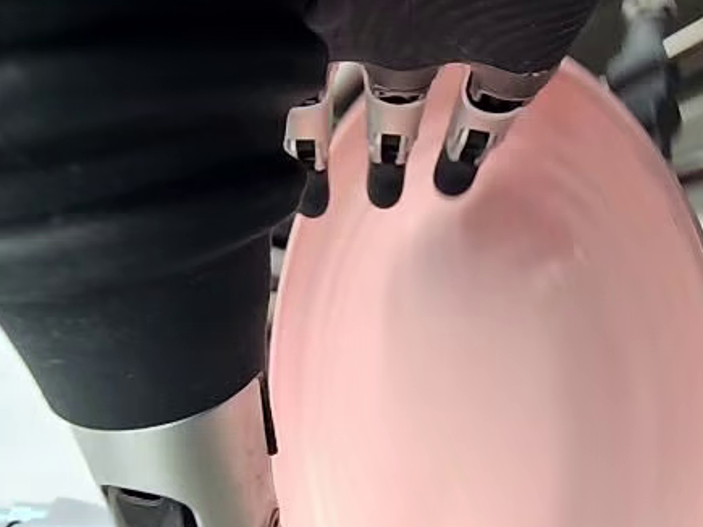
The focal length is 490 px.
Of pixel (419, 291) and pixel (547, 47), which sits deeper in the scene? Answer in JSON.
Answer: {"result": "pixel (419, 291)"}
hey which is further back, pixel (231, 464) or pixel (411, 493)
Answer in JSON.
Answer: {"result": "pixel (411, 493)"}
Hey, which is nearer the camera, pixel (251, 136) or pixel (303, 243)? Answer in JSON.
Answer: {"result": "pixel (251, 136)"}
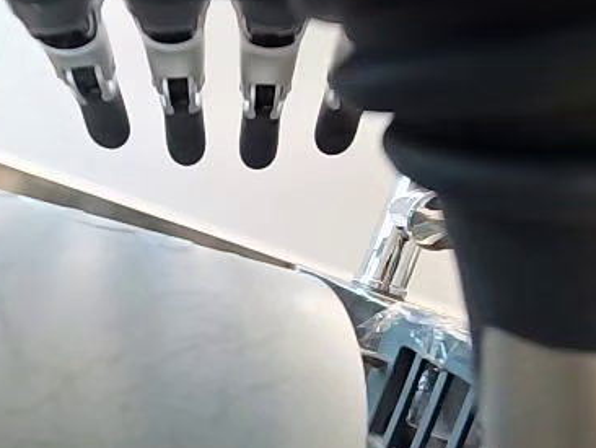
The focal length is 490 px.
Of the cup @ (12, 377) and pixel (253, 44), which sits deeper in the scene? Answer in JSON.
Answer: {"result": "pixel (253, 44)"}
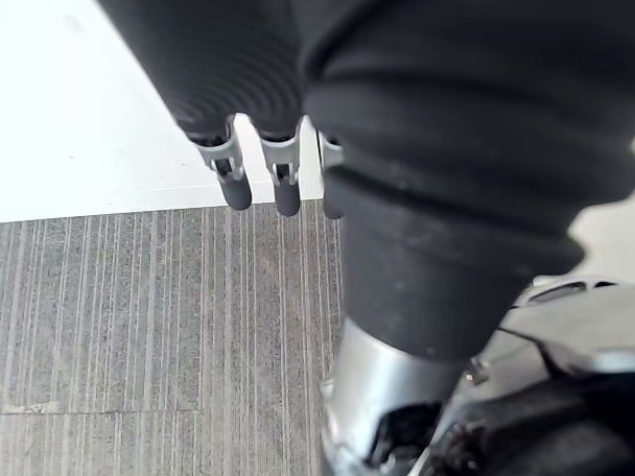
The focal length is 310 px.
Of pixel (22, 329) and pixel (343, 111), which sits deeper in the scene? Answer in JSON.
Answer: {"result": "pixel (22, 329)"}
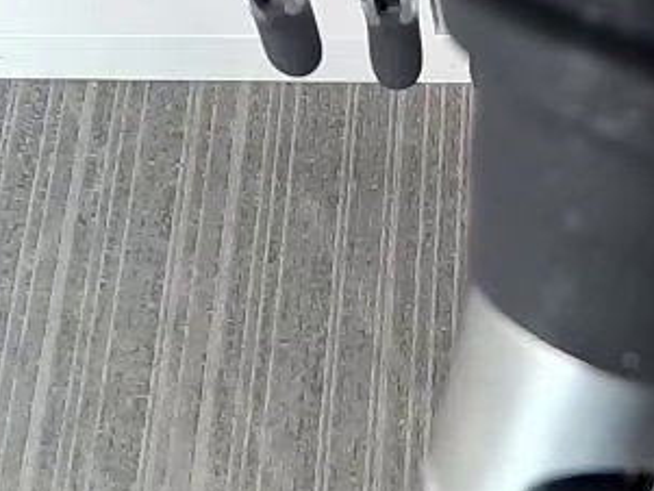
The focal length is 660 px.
Of pixel (205, 337) and pixel (526, 192), which sits deeper in the scene? Answer in JSON.
Answer: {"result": "pixel (205, 337)"}
